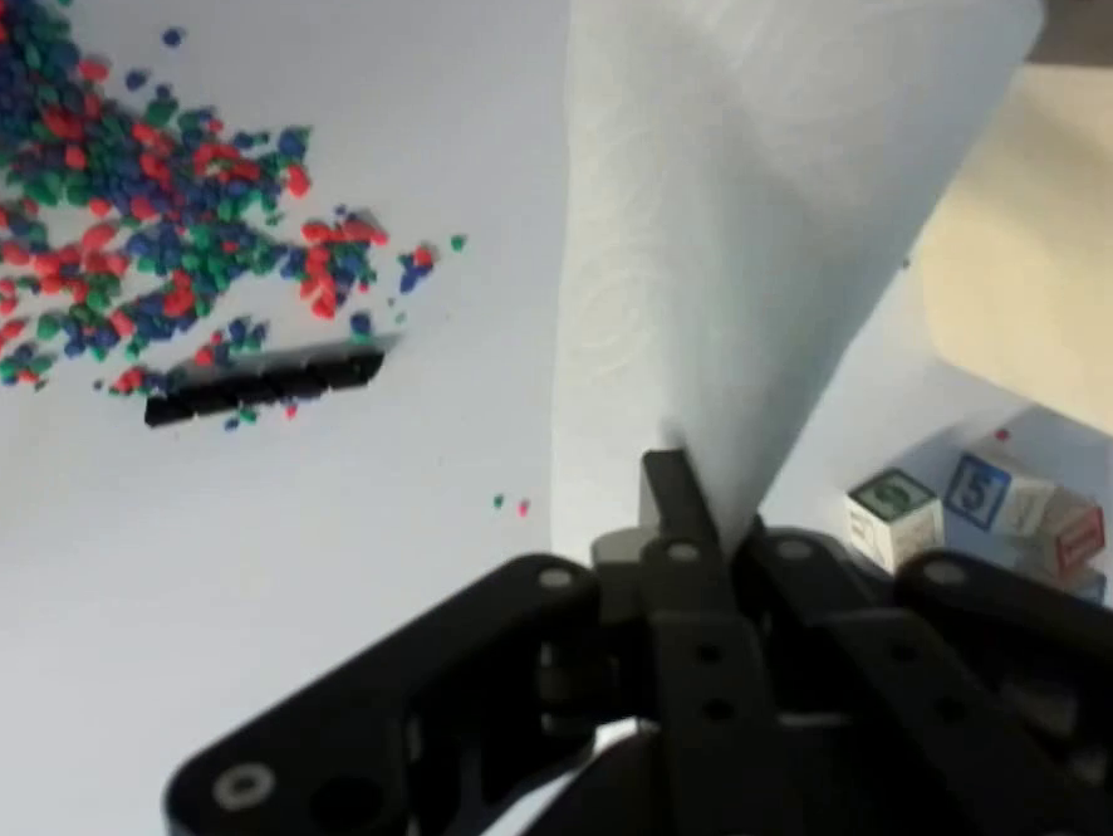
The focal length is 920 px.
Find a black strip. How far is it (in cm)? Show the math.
Position in the image: (264, 385)
Endpoints: (146, 414), (382, 361)
Span in pixels = √((382 - 146)² + (414 - 361)²) = 242 px
True span ≈ 7.8 cm
Depth = focal length · true span / span in pixels = 920 · 7.8 / 242 = 29.7 cm
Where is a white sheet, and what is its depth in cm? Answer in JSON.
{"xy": [699, 194], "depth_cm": 15.3}
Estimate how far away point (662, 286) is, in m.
0.159
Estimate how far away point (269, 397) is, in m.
0.309
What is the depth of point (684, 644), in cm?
9.9
